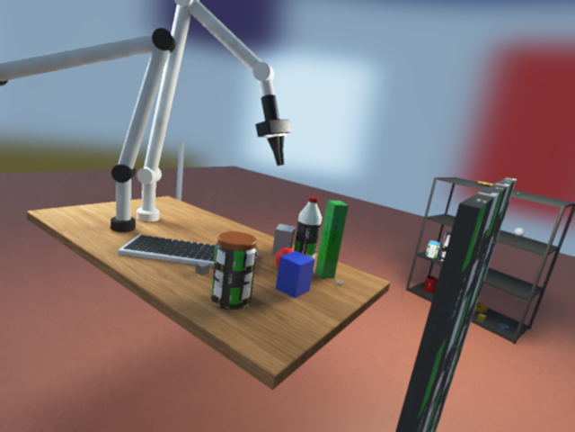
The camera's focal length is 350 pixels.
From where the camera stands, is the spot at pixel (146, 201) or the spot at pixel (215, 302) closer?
the spot at pixel (215, 302)
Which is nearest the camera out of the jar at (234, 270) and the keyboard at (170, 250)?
the jar
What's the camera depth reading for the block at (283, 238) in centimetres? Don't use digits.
one hundred five centimetres
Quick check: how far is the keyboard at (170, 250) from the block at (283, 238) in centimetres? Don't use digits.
thirty-two centimetres
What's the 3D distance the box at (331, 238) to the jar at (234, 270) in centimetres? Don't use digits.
thirty-one centimetres
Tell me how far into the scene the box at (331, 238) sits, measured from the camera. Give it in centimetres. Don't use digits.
ninety-two centimetres
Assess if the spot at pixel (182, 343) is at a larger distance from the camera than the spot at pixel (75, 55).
yes
